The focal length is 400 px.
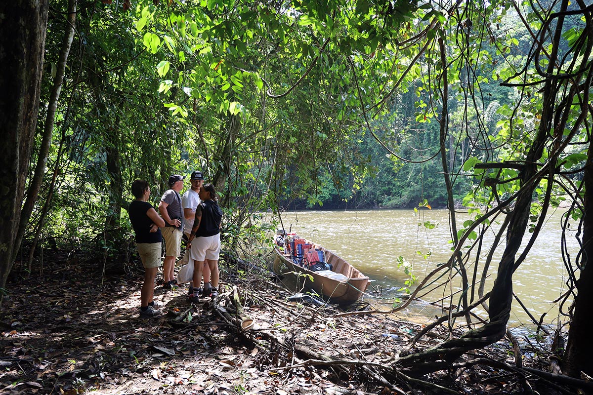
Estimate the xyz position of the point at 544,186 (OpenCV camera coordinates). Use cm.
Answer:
(254, -11, 412)

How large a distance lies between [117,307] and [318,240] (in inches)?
596

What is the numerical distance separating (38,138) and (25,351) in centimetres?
364

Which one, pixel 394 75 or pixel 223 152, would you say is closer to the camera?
pixel 394 75

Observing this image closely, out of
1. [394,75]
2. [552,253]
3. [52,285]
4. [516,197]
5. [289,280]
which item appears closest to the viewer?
[516,197]

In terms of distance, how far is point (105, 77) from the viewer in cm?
579

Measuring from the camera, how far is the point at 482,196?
3814 mm

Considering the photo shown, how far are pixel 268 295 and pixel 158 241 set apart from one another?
2.29 metres

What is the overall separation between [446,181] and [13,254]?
11.5 feet

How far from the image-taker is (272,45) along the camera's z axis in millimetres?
6758

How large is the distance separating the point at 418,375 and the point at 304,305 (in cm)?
291

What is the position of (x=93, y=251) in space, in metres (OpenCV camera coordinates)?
(-3.66, 0.98, 7.28)

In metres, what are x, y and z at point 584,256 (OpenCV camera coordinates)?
(1.92, 0.40, 2.69)

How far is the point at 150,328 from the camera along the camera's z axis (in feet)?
14.5

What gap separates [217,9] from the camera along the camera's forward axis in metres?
4.00

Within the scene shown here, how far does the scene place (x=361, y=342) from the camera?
4395 millimetres

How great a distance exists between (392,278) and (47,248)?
31.1 ft

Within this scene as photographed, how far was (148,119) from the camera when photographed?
6.51m

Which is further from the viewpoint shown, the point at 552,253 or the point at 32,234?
the point at 552,253

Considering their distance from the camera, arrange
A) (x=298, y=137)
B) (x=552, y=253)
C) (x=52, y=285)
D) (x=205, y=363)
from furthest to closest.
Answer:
(x=552, y=253) → (x=298, y=137) → (x=52, y=285) → (x=205, y=363)

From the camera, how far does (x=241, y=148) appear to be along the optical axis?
320 inches

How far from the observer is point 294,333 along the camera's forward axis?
165 inches
